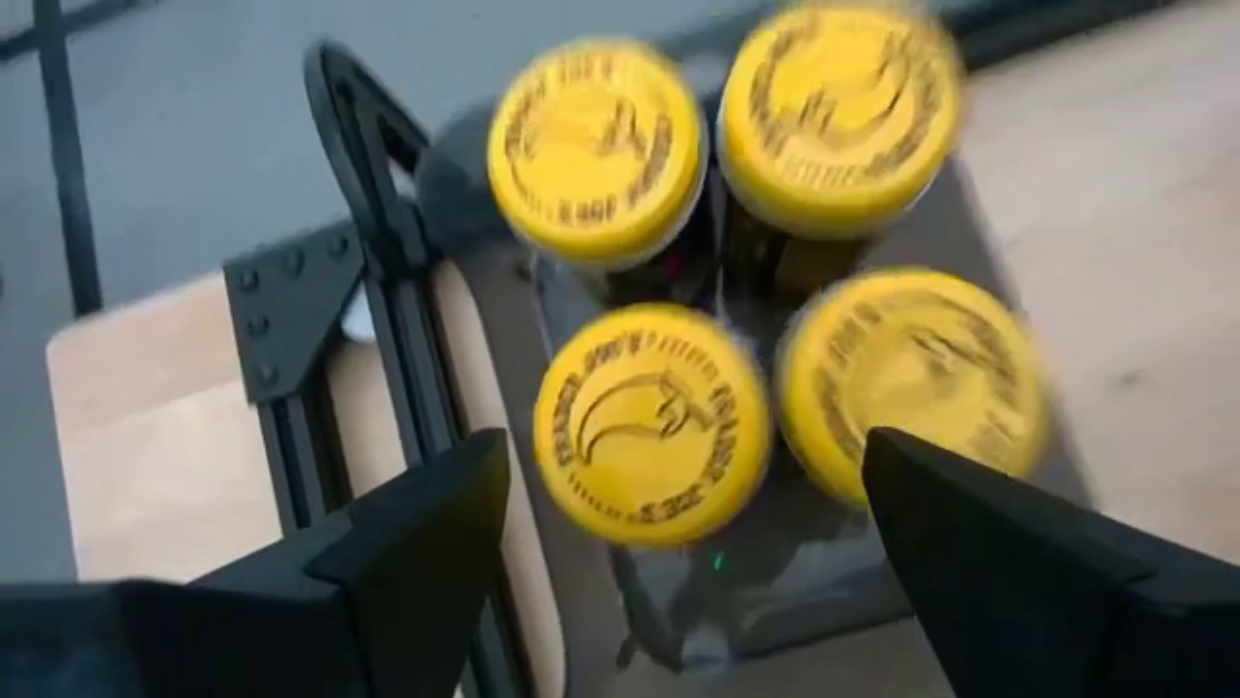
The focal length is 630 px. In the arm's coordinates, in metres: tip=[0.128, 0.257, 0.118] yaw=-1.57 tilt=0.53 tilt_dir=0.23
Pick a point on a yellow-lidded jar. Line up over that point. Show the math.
Yellow-lidded jar: at (651, 410)
Spot straight below the gripper: (685, 464)
Gap right in the image ≈ -0.006 m
Gap up in the image ≈ 0.010 m
Image right, in the arm's axes = (cos(yaw), sin(yaw)) = (cos(-1.57), sin(-1.57)) = (0.001, -1.000)
Image up, in the arm's axes = (-sin(yaw), cos(yaw)) = (1.000, 0.001)
Move = gap right * image right + gap up * image up = -0.006 * (0.001, -1.000) + 0.010 * (1.000, 0.001) = (0.010, 0.006) m
Target = tip + move = (0.128, 0.257) + (0.010, 0.006) = (0.138, 0.263) m
Distance to move = sqrt(0.010^2 + 0.006^2) = 0.012 m
Already lined up (within 0.02 m)? 0.012 < 0.02, so yes
